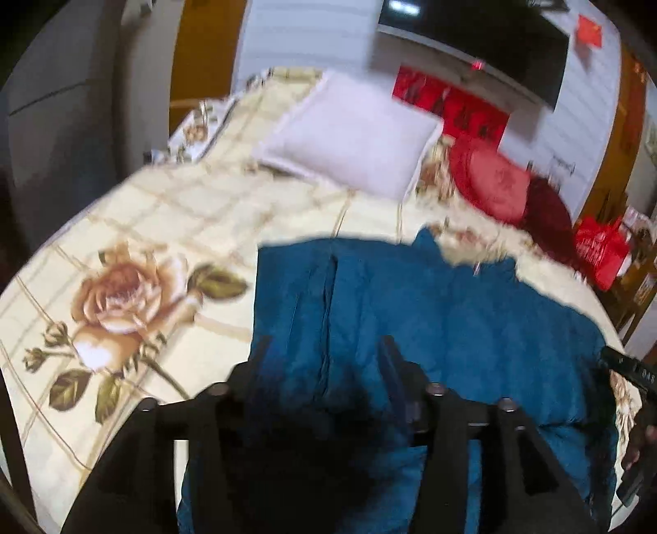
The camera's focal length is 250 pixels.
### What is the depth value of the bed located at x=172, y=213 (cm)? Use a full sentence.
The bed located at x=172, y=213 appears at a camera distance of 34 centimeters.

### In terms of distance to the camera, which is greater: the spot at x=258, y=367 or the spot at x=195, y=415? Use a full sentence.
Depth comparison of the spot at x=258, y=367 and the spot at x=195, y=415: the farther is the spot at x=258, y=367.

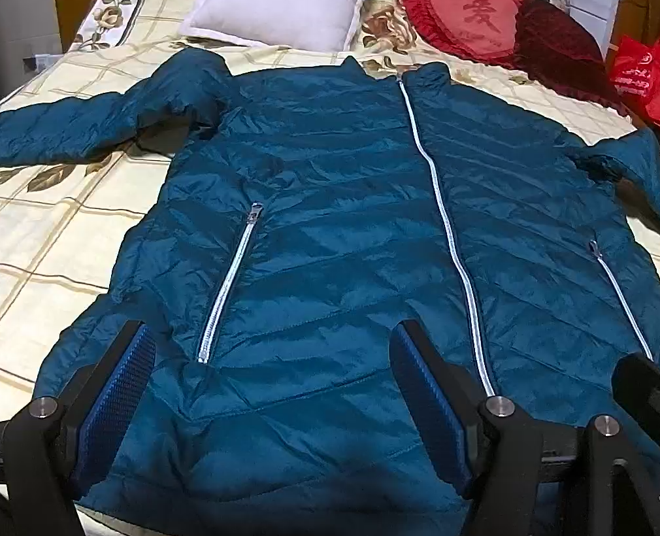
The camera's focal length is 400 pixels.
### What is the depth value of the spot at x=273, y=484 (cm)? Use a full sentence.
The spot at x=273, y=484 appears at a camera distance of 18 centimeters.

### In terms of distance to the camera, which is greater: the spot at x=149, y=25 or the spot at x=588, y=199? Use a full sentence.
Depth comparison of the spot at x=149, y=25 and the spot at x=588, y=199: the farther is the spot at x=149, y=25.

